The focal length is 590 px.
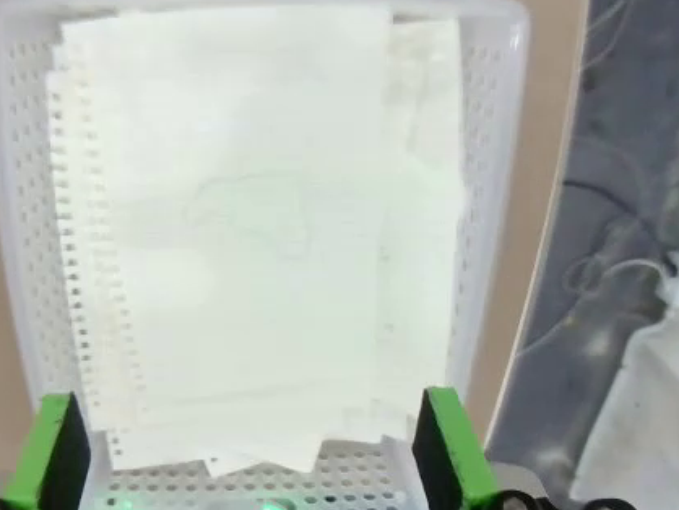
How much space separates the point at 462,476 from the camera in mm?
109

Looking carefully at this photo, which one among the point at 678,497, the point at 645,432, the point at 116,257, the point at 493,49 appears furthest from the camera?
the point at 645,432

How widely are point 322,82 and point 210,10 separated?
0.058 meters

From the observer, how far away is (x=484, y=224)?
256mm

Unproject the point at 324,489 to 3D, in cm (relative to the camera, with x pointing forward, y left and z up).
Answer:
(33.7, 0.8, -14.1)

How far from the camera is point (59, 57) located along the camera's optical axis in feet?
0.791

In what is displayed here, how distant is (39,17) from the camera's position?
0.214 metres

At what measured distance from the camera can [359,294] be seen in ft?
0.963

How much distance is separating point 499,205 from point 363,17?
0.101 metres

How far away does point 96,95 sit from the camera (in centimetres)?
24.5

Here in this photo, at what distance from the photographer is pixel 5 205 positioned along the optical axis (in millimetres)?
213

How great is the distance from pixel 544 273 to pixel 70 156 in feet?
4.294

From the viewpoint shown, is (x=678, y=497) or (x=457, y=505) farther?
(x=678, y=497)

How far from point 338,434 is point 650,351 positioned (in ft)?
4.488

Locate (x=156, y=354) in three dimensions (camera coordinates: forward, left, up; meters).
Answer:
(0.301, 0.097, -0.053)

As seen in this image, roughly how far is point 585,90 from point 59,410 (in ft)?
4.382

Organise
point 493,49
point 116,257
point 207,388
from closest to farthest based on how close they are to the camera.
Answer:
point 493,49 < point 116,257 < point 207,388

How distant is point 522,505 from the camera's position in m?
0.099

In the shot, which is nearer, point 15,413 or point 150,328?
point 150,328

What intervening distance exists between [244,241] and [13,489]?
0.194 m

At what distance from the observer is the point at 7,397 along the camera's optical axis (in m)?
0.329

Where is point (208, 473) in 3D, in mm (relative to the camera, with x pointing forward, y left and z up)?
(339, 79, -134)

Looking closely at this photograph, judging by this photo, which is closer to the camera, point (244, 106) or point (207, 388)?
point (244, 106)
